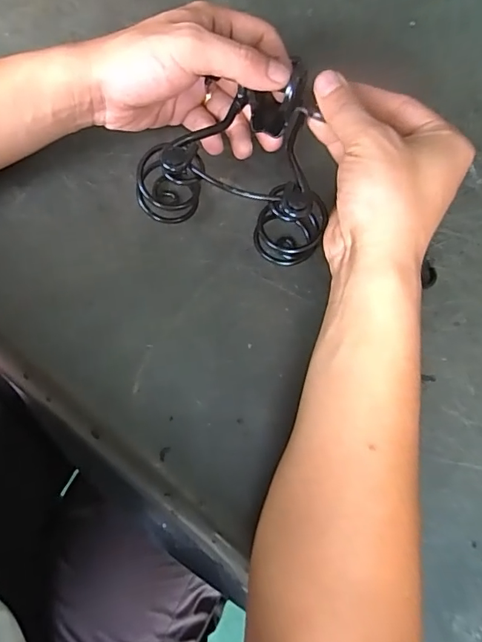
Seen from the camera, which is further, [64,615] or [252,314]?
[64,615]

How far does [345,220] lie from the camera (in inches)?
10.33

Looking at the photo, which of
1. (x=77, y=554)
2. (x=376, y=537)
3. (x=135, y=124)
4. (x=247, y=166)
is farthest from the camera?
(x=77, y=554)

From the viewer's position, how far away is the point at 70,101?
27.9cm

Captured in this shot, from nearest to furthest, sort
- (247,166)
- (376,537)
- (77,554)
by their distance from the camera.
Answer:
(376,537) < (247,166) < (77,554)

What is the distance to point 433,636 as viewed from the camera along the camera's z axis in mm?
299

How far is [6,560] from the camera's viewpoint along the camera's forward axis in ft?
1.280

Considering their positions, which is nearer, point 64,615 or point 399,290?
point 399,290

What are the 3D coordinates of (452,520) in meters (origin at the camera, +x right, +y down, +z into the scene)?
(0.132, 0.125, 0.315)

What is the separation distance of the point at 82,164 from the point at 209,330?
162 millimetres

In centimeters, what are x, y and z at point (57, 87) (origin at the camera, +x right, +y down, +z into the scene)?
(-11.6, -14.8, 27.1)

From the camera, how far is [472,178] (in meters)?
0.368

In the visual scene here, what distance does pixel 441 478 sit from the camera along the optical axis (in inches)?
12.61

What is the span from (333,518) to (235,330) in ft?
0.441

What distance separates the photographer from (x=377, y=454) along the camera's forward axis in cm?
24.0

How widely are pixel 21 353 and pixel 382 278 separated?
0.240 m

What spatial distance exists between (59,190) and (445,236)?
0.294 meters

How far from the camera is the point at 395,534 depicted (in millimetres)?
236

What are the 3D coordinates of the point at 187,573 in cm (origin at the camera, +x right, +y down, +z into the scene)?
(-4.7, 21.2, 40.3)

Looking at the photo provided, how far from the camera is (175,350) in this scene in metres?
0.318

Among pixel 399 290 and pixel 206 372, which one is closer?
pixel 399 290

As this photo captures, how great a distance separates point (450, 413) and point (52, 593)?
343 millimetres

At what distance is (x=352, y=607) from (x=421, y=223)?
0.625 feet
